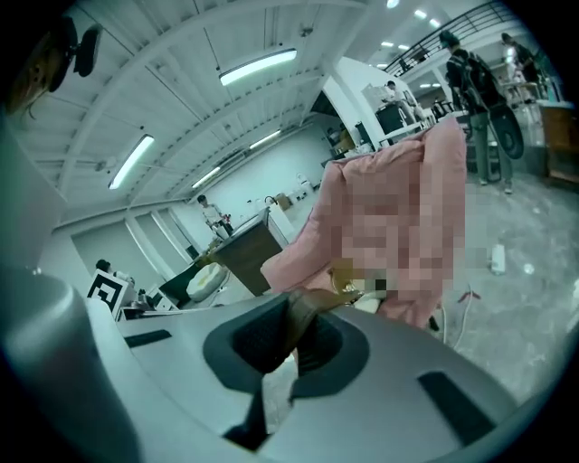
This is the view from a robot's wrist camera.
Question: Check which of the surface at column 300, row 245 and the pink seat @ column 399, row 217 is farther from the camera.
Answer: surface at column 300, row 245

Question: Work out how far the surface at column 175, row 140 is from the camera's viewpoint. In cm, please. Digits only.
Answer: 194

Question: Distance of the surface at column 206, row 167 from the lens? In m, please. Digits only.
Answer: 3.69

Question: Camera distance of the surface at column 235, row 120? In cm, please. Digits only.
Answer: 265

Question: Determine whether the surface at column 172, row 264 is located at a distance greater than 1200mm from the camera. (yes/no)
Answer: Yes.

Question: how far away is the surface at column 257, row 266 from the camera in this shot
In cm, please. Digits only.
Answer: 106

